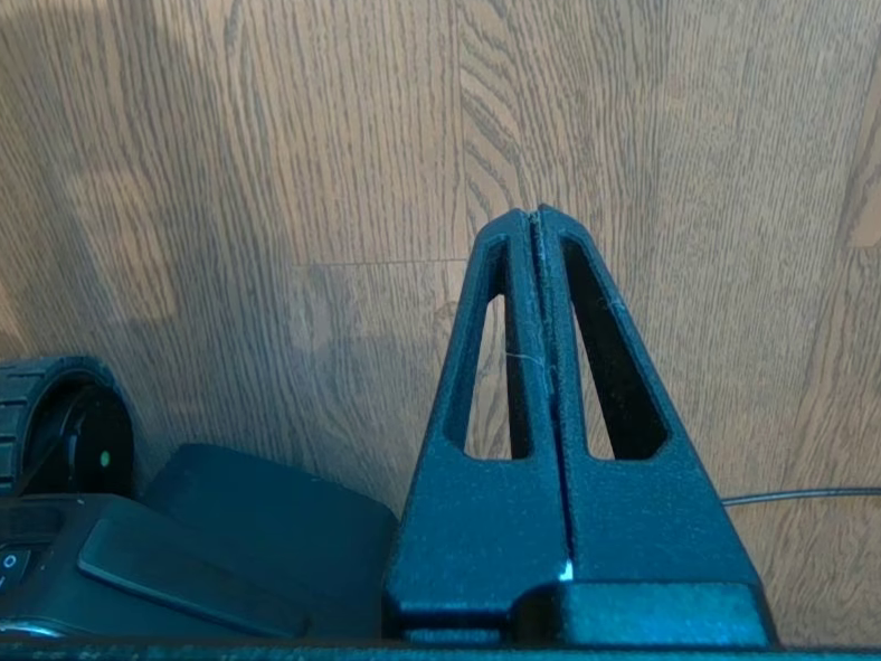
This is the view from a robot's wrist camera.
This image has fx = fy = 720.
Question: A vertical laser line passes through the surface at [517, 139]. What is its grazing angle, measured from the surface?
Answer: 90°.

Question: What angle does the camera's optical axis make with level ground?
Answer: 57°.

